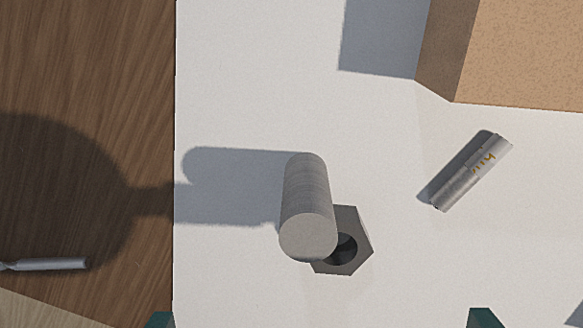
Query: So how far away from us is the cylinder at pixel 306,210 in this picture? (in cm) A rough figure will do.
Result: 12 cm.
Query: How far does the camera sit from the nut at pixel 349,249? (in cm) A rough figure will do.
Result: 19 cm.
Query: From this vantage point, how far off is the box at pixel 515,50? (in cm) A rough figure will do.
Result: 11 cm.
Query: Give me the depth of the battery at pixel 471,173. (in cm) A rough figure will do.
Result: 17 cm.
Query: Tell me the distance from the camera to the point at 567,158. (in cm) A rough figure will do.
Result: 17 cm.
Query: Give me the depth of the point at 124,5. (in cm) A rough figure will do.
Result: 15 cm.
Query: Depth check: is the point at 487,215 in front of the point at 260,41 from the camera's point of view? Reply YES or NO.
Result: NO.
